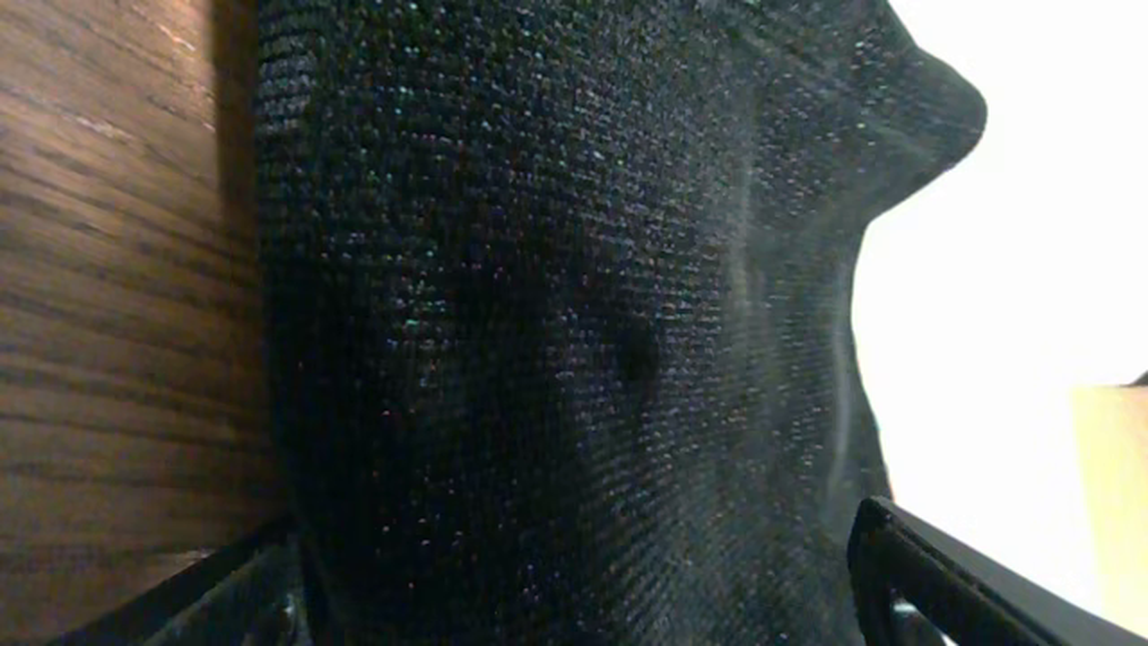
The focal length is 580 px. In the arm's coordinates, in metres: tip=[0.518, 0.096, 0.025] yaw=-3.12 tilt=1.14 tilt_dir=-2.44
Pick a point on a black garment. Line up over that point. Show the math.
Black garment: pixel (515, 505)
Where the gripper would land: (527, 524)
Offset right in the picture ≈ -0.004 m
Offset up in the picture ≈ 0.003 m
Picture right, in the arm's axes = (cos(yaw), sin(yaw)) = (cos(-3.12), sin(-3.12)) = (-1.000, -0.022)
Picture up, in the arm's axes = (-sin(yaw), cos(yaw)) = (0.022, -1.000)
Move = offset right × picture right + offset up × picture up = -0.004 × (-1.000, -0.022) + 0.003 × (0.022, -1.000) = (0.004, -0.003) m
New position = tip + move = (0.518, 0.096) + (0.004, -0.003) = (0.522, 0.093) m
Length of the move = √(0.004² + (-0.003)²) = 0.005 m
Lined up to begin with (within 0.02 m)? 0.005 < 0.02, so yes
